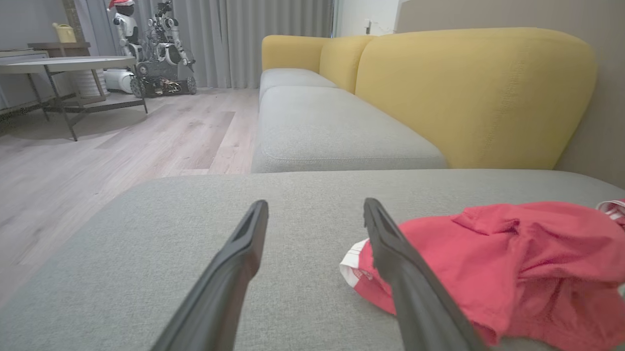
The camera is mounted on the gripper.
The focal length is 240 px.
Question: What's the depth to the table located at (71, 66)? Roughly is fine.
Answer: 57 inches

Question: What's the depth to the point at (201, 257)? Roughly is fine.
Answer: 11 inches

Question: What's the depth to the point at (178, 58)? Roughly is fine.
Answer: 116 inches

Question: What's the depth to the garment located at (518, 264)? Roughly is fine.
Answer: 8 inches

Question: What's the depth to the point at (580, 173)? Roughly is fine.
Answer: 26 inches

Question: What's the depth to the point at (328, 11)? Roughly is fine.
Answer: 133 inches

